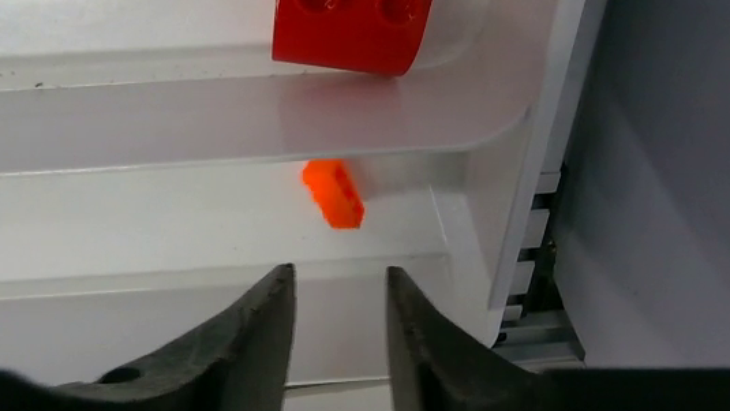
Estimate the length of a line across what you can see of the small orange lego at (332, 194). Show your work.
Actual size ≈ 1.3 cm
Edges: (315, 203), (354, 184)
Size in the image = √((354 - 315)² + (203 - 184)²) = 43 px
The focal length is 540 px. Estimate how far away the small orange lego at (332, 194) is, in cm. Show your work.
Distance = focal length · actual size / size in the image = 540 · 1.3 / 43 = 16.3 cm
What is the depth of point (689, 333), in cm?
16.0
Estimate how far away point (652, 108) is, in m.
0.164
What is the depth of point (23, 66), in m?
0.130
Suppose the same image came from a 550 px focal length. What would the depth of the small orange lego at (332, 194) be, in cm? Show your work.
Distance = focal length · actual size / size in the image = 550 · 1.3 / 43 = 16.6 cm
